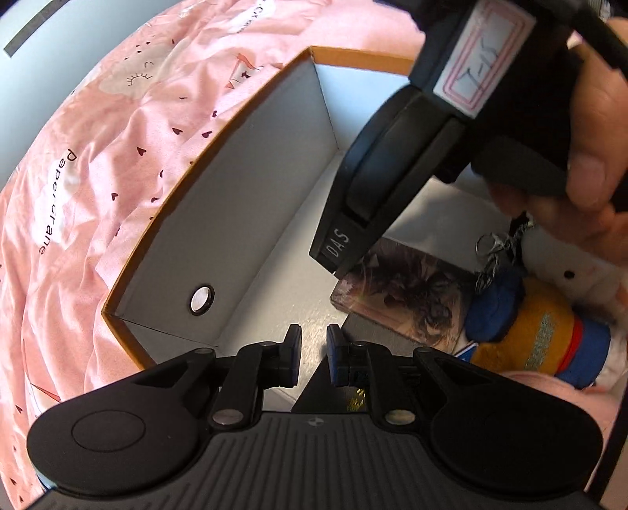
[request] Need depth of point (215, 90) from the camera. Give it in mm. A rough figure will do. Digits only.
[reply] 329
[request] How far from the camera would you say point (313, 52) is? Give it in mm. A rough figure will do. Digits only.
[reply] 170
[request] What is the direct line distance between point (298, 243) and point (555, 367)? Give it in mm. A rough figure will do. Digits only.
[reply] 203
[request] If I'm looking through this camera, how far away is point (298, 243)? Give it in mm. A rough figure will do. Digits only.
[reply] 236
